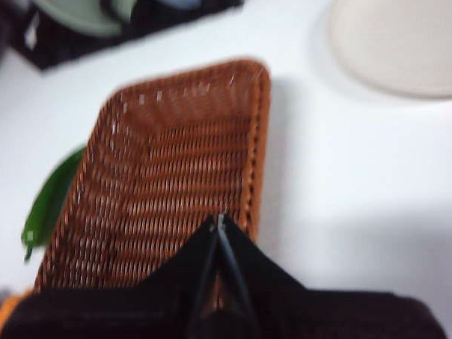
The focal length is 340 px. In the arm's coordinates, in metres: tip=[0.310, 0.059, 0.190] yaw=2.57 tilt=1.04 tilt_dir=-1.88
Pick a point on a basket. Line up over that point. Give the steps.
Basket: at (170, 176)
Going straight down, the gripper lands at: (305, 317)
Offset right in the picture ≈ -0.117 m
Offset up in the picture ≈ 0.138 m
Picture right, in the arm's axes = (cos(yaw), sin(yaw)) = (cos(2.57), sin(2.57)) = (-0.841, 0.541)
Picture up, in the arm's axes = (-sin(yaw), cos(yaw)) = (-0.541, -0.841)
Move = offset right * picture right + offset up * picture up = -0.117 * (-0.841, 0.541) + 0.138 * (-0.541, -0.841) = (0.024, -0.179) m
New position = tip + move = (0.310, 0.059) + (0.024, -0.179) = (0.334, -0.120) m
Length of the move = sqrt(0.024^2 + (-0.179)^2) = 0.181 m
Lined up already (within 0.02 m)? 0.181 >= 0.02, so no
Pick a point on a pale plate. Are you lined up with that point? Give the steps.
Pale plate: at (392, 36)
Going straight down, the gripper lands at: (305, 317)
Offset right in the picture ≈ 0.119 m
Offset up in the picture ≈ 0.233 m
Picture right, in the arm's axes = (cos(yaw), sin(yaw)) = (cos(2.57), sin(2.57)) = (-0.841, 0.541)
Picture up, in the arm's axes = (-sin(yaw), cos(yaw)) = (-0.541, -0.841)
Move = offset right * picture right + offset up * picture up = 0.119 * (-0.841, 0.541) + 0.233 * (-0.541, -0.841) = (-0.226, -0.132) m
New position = tip + move = (0.310, 0.059) + (-0.226, -0.132) = (0.084, -0.073) m
Length of the move = sqrt((-0.226)^2 + (-0.132)^2) = 0.262 m
Lined up (within 0.02 m)? 0.262 >= 0.02, so no
